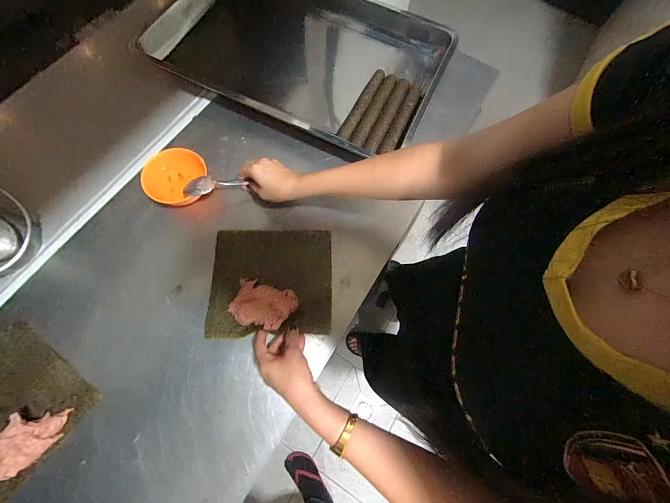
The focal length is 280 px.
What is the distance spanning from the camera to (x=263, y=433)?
0.412 metres

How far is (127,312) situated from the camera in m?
0.459

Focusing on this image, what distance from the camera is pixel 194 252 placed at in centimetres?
49.8

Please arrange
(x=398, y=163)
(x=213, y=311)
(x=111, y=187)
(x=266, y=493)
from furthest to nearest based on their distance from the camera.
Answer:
(x=266, y=493) → (x=111, y=187) → (x=213, y=311) → (x=398, y=163)

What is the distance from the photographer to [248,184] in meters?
0.502

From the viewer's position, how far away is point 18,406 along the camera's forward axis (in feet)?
1.320

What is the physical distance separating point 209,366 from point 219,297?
106 mm

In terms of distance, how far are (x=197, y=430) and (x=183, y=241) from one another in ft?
0.984

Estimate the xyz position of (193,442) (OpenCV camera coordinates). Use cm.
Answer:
(-20.4, 27.5, 40.8)

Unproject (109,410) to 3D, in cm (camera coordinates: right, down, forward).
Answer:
(-33.0, 23.2, 41.3)

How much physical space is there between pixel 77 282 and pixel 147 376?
0.204m

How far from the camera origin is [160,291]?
1.550 ft

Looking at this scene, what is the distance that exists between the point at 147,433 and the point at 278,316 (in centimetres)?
24.6

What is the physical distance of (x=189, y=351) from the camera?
445mm

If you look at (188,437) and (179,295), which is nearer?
(188,437)

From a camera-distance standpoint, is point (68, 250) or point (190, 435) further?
point (68, 250)

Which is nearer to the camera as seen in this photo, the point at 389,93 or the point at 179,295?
the point at 179,295

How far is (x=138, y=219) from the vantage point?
51.1 centimetres

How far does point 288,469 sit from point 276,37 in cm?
136.1

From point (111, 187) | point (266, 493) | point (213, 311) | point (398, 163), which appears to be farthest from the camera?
point (266, 493)

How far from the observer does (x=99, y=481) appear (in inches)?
15.29

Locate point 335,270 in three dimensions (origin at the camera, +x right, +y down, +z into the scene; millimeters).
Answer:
(1, 33, 494)

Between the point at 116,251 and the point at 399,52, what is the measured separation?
721mm
